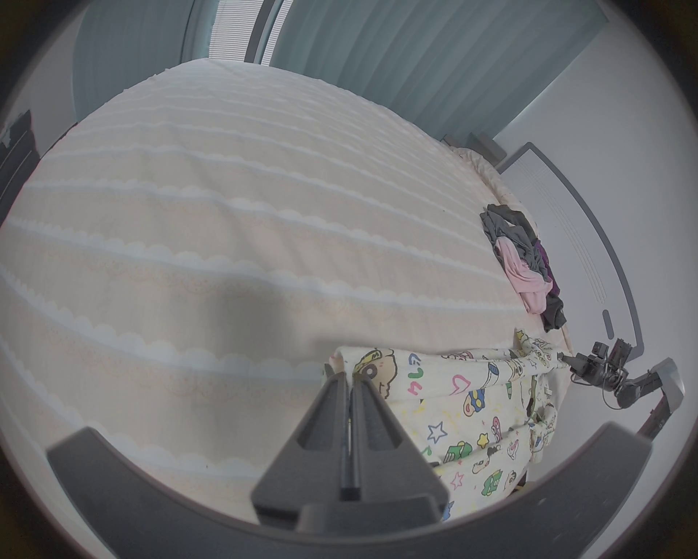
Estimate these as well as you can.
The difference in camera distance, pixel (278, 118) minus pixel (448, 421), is 138 mm.
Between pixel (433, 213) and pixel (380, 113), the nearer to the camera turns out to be pixel (433, 213).
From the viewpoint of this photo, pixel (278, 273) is 164 mm away.
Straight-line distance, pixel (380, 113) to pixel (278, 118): 563 mm.
